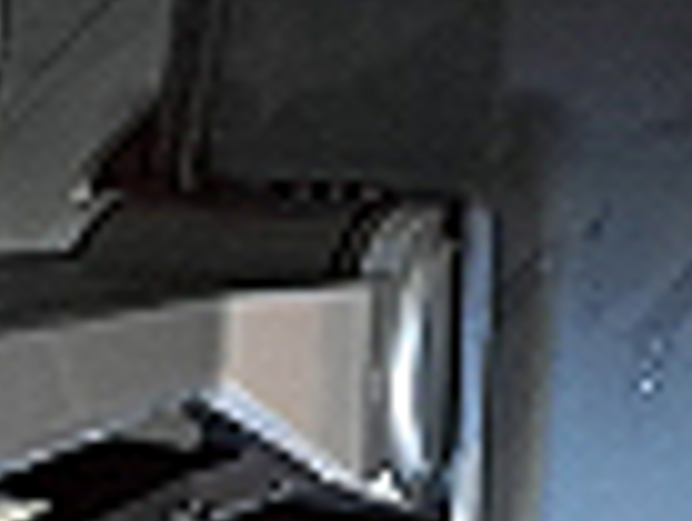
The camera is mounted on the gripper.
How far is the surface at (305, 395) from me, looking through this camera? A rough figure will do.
That's 0.29 m.
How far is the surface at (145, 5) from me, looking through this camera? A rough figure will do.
That's 0.49 m.
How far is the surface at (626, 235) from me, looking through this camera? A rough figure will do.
That's 0.38 m.
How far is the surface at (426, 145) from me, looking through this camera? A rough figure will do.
That's 0.45 m.
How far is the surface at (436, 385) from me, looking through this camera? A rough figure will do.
That's 0.35 m.
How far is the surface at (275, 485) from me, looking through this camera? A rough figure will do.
That's 0.30 m.
